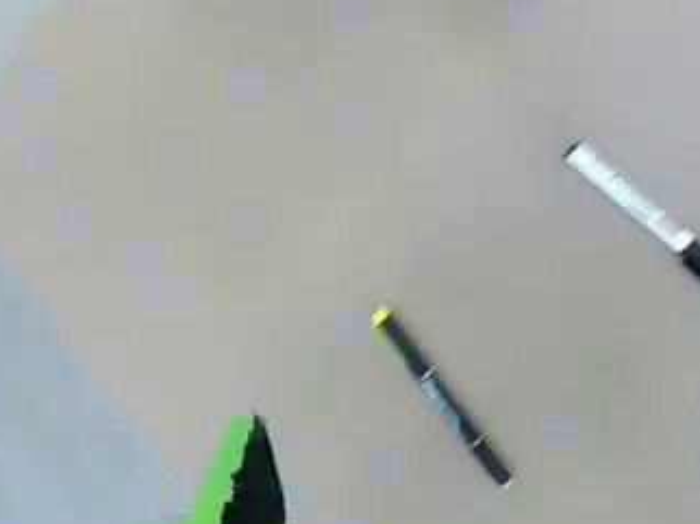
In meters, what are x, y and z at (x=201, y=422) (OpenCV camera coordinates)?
(-0.102, 0.110, 0.524)

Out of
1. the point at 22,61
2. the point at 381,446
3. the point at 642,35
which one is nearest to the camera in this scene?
the point at 642,35

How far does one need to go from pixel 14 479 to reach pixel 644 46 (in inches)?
66.59

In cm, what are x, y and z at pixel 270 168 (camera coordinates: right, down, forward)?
(-5.0, -5.7, 48.7)

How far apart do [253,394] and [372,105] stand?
20.2 centimetres

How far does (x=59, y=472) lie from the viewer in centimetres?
162.3

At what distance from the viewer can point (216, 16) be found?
19.03 inches

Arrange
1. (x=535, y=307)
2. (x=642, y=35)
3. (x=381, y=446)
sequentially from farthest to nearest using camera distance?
1. (x=381, y=446)
2. (x=535, y=307)
3. (x=642, y=35)

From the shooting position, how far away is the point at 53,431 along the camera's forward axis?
1613 mm

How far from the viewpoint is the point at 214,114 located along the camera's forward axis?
49.3cm

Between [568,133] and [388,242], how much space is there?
125mm

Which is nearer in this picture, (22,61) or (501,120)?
(501,120)

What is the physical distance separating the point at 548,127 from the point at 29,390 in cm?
148.0

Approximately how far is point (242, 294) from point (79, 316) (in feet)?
0.432

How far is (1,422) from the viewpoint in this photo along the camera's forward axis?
1654 mm

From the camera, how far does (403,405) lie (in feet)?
1.588

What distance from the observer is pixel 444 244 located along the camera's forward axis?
1.520 feet

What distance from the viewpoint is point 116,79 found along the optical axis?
509mm

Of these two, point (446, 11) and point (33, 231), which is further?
point (33, 231)

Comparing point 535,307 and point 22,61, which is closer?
point 535,307

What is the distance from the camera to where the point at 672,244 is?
0.424m

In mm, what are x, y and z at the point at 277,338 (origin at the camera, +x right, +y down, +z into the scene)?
(-47, 49, 500)
